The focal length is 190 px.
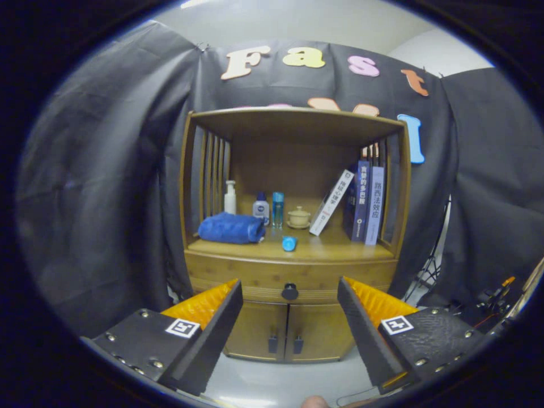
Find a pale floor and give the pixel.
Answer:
[275, 379]

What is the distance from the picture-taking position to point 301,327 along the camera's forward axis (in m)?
0.411

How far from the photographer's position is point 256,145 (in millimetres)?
729

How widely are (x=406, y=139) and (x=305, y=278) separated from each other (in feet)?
1.552

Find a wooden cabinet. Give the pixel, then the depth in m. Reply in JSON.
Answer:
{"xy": [292, 272], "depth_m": 0.392}

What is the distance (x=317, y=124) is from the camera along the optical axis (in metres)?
0.459

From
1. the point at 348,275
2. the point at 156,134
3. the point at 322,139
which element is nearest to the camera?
the point at 348,275

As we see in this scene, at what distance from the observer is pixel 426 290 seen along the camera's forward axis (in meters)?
0.910

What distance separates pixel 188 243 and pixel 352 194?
513mm

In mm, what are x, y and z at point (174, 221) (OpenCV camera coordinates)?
(-467, 91, 792)

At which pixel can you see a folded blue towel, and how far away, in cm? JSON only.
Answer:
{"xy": [231, 228], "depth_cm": 47.9}

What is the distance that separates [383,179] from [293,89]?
66.6 cm

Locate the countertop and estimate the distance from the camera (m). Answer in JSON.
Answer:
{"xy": [321, 247], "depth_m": 0.469}

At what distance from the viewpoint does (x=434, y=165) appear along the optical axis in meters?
0.684

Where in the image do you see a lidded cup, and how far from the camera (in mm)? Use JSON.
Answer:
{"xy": [298, 217], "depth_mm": 641}

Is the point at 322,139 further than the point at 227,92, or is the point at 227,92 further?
the point at 227,92

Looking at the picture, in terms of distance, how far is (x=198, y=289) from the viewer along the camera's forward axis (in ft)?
1.392

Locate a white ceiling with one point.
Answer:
[287, 22]

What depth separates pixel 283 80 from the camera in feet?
2.412

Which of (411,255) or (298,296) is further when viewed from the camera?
(411,255)

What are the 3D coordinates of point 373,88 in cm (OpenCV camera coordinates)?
(51.5, -73.4, 69.4)

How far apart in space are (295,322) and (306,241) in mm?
277

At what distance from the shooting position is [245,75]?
750mm
